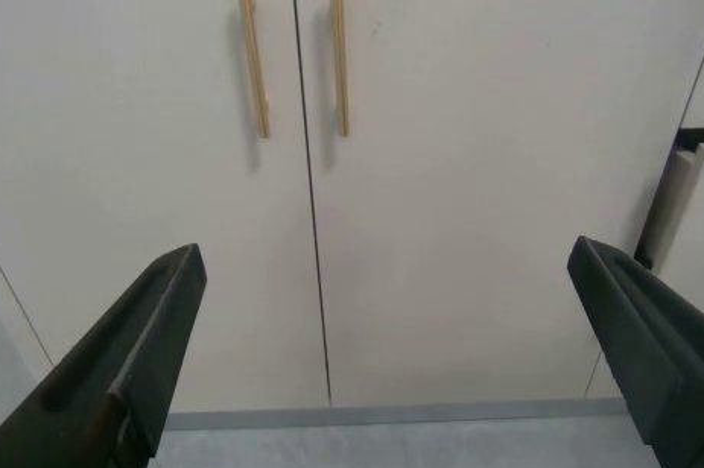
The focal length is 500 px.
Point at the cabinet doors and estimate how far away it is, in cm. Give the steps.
Location: (478, 181)
Endpoints: (317, 202), (648, 202)
Size in the image = 648 - 317 = 331 px
Physical size ≈ 39.2 cm
Depth = focal length · physical size / size in the image = 500 · 39.2 / 331 = 59.2 cm
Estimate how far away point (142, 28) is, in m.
0.466
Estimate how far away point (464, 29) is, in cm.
47.0
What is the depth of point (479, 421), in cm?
87.8
